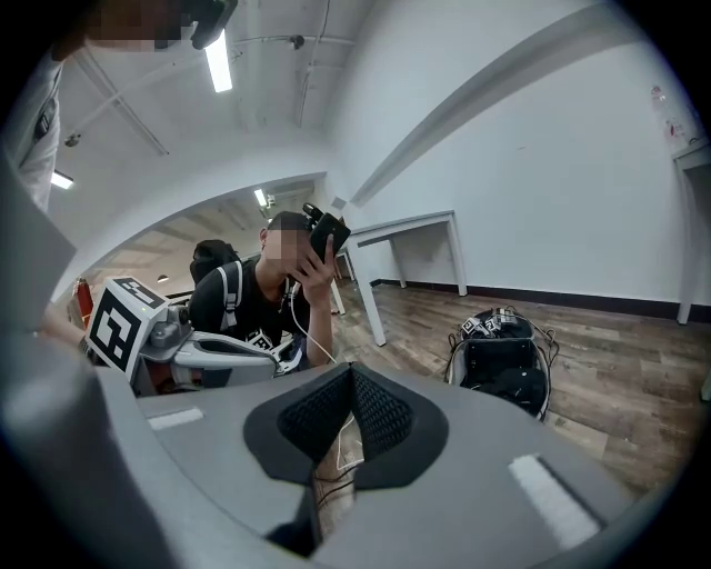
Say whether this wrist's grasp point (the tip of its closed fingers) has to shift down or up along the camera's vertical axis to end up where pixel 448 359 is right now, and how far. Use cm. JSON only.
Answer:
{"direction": "down", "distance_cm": 34.4}

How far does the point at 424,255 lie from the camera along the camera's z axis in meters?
1.756

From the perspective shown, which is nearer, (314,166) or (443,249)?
(443,249)

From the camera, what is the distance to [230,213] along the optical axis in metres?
4.402

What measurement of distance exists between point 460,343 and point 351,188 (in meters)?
2.565

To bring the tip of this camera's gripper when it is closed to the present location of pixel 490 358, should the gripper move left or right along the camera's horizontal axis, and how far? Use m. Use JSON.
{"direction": "right", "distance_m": 0.559}

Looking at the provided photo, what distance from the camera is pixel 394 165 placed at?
64.65 inches

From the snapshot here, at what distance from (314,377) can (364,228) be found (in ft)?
3.196

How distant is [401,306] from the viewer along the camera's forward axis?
1681 mm

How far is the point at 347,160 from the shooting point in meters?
2.235

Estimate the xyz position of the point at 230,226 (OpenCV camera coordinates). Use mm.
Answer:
(-4026, -1801, 4604)

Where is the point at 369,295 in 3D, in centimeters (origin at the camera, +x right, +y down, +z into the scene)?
(9.7, 8.7, 104.4)

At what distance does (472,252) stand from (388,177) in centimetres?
133.0

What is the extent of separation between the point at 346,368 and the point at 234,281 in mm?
506

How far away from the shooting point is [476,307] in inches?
43.67

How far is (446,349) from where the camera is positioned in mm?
818

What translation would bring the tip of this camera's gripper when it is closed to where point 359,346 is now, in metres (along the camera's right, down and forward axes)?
(0.047, 0.419, 1.064)

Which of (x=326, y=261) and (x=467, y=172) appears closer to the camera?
(x=326, y=261)

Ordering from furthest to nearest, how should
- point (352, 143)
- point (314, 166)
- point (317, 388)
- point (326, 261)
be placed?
point (314, 166), point (352, 143), point (326, 261), point (317, 388)

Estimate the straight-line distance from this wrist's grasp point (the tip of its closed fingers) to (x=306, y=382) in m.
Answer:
0.033

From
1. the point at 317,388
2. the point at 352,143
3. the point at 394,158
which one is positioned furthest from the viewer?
the point at 352,143

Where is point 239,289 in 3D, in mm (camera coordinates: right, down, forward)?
(-351, 25, 455)

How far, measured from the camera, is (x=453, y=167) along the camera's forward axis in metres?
1.075

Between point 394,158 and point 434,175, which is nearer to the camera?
point 434,175

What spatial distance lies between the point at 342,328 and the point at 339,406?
154.8cm

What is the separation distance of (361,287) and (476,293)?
107.0cm

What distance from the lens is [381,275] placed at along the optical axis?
2.873 meters
